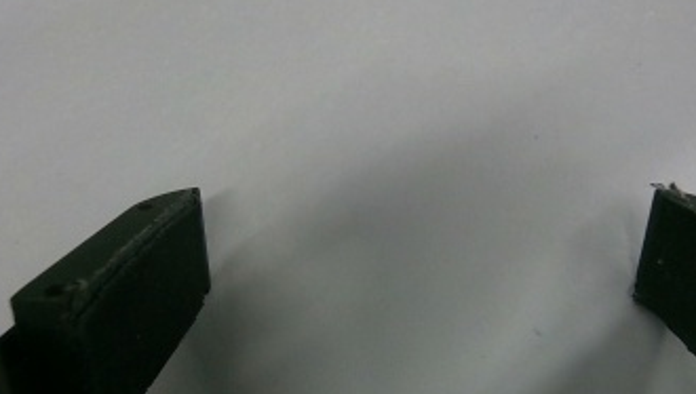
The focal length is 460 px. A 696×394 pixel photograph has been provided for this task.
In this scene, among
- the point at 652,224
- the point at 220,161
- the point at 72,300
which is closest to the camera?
the point at 72,300

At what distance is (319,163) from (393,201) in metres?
0.023

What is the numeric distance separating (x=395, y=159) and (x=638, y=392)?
3.11 inches

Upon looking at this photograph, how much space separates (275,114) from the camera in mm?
133

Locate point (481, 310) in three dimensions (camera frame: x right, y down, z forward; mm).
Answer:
(32, 27, 108)

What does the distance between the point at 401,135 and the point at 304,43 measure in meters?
0.045

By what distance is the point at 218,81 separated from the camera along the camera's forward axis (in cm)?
13.9

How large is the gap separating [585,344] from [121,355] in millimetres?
94

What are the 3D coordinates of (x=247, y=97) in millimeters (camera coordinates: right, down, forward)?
(-29, -29, 136)

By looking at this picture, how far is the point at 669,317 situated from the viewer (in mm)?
82

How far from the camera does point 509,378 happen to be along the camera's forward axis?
10.2 centimetres

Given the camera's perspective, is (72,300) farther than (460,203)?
No

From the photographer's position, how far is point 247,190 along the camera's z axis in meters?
0.125

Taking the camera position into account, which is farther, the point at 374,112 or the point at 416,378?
the point at 374,112

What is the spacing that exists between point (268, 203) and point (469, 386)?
0.066 meters

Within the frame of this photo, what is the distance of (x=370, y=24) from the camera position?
14.3 centimetres

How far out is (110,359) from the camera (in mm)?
66

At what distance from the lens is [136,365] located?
7.2 cm

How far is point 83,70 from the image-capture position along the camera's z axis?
5.71 inches

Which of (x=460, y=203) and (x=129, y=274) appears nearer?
(x=129, y=274)

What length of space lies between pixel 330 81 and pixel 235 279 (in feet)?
0.204

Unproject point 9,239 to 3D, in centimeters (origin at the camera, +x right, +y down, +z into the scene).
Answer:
(-8.8, 1.1, 12.6)

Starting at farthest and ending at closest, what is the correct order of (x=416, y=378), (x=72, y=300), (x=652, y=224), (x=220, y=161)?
1. (x=220, y=161)
2. (x=416, y=378)
3. (x=652, y=224)
4. (x=72, y=300)
